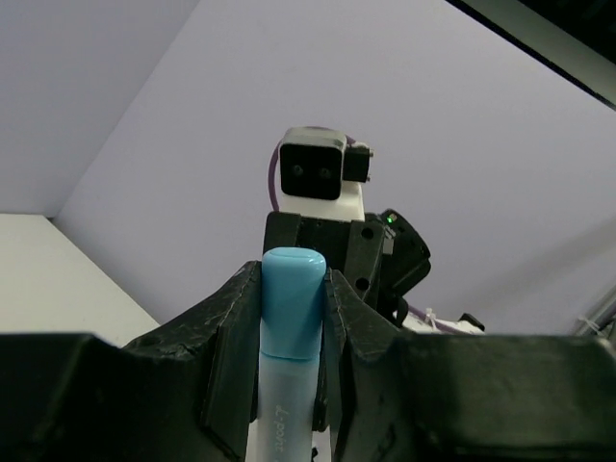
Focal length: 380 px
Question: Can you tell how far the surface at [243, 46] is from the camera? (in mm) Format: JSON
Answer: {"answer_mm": 788}

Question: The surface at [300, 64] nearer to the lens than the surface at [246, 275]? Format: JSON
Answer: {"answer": false}

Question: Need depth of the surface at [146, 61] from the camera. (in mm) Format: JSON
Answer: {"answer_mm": 797}

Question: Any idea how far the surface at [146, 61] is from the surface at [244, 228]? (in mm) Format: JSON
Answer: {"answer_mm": 414}

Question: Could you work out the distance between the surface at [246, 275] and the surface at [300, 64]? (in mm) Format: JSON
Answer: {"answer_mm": 727}

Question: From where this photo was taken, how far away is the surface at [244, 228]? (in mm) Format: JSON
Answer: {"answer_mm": 796}

